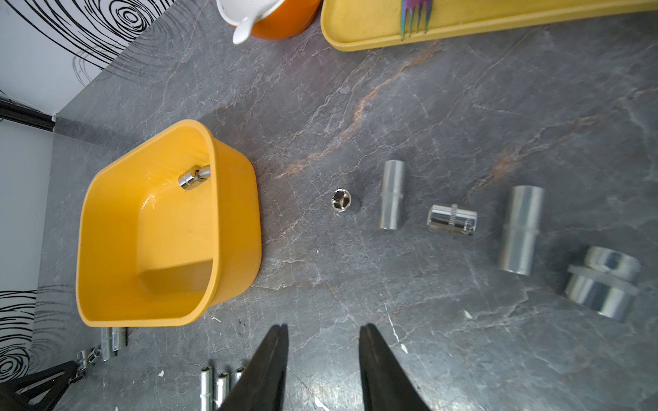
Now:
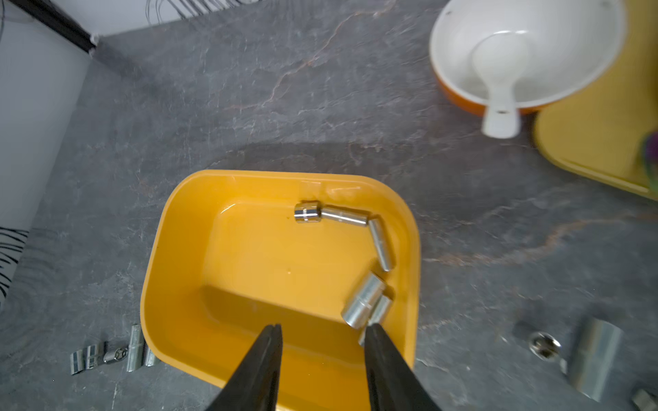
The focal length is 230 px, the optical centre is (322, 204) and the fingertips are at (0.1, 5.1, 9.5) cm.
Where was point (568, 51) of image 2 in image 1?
out of view
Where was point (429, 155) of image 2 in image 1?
[267, 91]
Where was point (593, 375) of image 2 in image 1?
[388, 209]
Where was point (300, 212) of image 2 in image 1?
[182, 180]
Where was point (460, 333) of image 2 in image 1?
[308, 225]
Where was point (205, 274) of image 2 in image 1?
[140, 263]
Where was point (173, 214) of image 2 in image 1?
[91, 216]
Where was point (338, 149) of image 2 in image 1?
[209, 119]
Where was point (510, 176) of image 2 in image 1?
[322, 78]
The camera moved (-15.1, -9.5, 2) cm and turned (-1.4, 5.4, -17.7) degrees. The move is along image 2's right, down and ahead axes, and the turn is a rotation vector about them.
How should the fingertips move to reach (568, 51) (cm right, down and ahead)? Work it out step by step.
In image 1: out of view, so can't triangulate
Estimated depth ≈ 17.4 cm
Right of the camera ≈ 18.7 cm
Down from the camera ≈ -10.8 cm
Offset = (right, down, depth) - fingertips = (18.7, -10.8, 17.4) - (0.1, 5.1, 9.5) = (18.6, -15.9, 7.9) cm
Between the fingers? no
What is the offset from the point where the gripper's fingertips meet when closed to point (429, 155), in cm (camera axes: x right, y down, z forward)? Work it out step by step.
In image 1: (267, 91)
Lens distortion: small
With the camera's turn undone = (267, 91) rotated by (1.4, -5.4, 17.7) degrees = (283, 66)
Shift in x = 283 - 429 = -146 px
Pixels from centre = 283 - 322 = -39 px
Depth = (focal length × move right - pixels from centre × move ahead) / shift = (230 × (-15.1) - (-39) × 2) / (-146) = (-3473 - (-78)) / (-146) = -3395 / (-146) = 23.3 cm
Right of the camera ≈ 10.9 cm
Down from the camera ≈ -4.6 cm
Offset = (right, down, depth) - fingertips = (10.9, -4.6, 23.3) - (0.1, 5.1, 9.5) = (10.8, -9.7, 13.8) cm
Between the fingers? no
